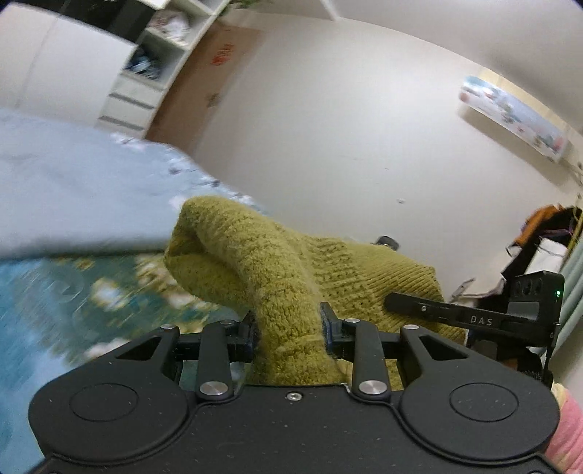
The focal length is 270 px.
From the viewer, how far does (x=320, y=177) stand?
7.281ft

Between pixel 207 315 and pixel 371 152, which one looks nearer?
pixel 207 315

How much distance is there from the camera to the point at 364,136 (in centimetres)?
204.3

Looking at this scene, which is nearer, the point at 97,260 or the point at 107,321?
the point at 107,321

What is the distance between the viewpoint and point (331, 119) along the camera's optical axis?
217.8cm

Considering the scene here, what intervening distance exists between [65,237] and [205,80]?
3.203 metres

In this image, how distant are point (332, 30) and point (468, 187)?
209.1 cm

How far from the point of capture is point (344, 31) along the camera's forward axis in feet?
6.997

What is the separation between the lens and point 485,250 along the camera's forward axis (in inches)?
62.96

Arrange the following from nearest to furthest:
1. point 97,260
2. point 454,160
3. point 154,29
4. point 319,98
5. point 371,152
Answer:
point 97,260 → point 154,29 → point 454,160 → point 371,152 → point 319,98

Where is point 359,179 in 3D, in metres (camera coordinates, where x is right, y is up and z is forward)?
(0.506, 0.498, 2.057)

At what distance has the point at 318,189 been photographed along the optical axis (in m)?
2.220

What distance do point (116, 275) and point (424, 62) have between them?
2.599m

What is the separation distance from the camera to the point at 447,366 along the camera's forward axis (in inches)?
2.51

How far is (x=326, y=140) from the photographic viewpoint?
2.198 m

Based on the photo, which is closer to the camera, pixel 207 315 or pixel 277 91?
pixel 207 315

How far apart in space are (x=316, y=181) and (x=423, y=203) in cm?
89.7

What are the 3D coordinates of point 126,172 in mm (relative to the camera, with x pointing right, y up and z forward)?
(-627, 260, 847)

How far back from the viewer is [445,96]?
1730 millimetres

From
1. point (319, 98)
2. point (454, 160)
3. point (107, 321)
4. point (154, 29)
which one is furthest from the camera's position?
point (319, 98)

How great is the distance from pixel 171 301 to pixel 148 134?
3.614m

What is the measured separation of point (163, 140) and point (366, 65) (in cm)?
264.5

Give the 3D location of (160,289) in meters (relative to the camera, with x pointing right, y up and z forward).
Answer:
(-0.302, -0.104, 0.549)
